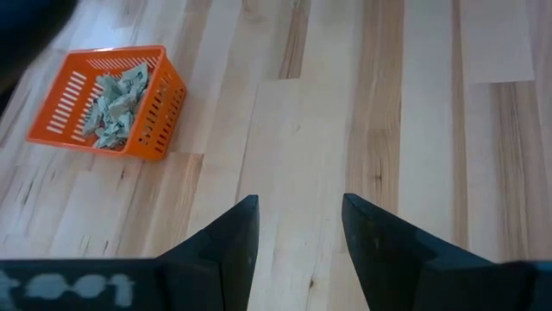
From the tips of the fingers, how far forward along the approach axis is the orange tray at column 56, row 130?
That'd be 20.7 centimeters.
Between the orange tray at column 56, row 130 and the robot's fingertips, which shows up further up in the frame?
The orange tray at column 56, row 130 is further up in the frame.
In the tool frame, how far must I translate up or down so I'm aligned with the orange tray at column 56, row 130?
Shift 2.1 centimeters down.
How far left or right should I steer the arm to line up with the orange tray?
Maybe 26.2 centimeters to the left.
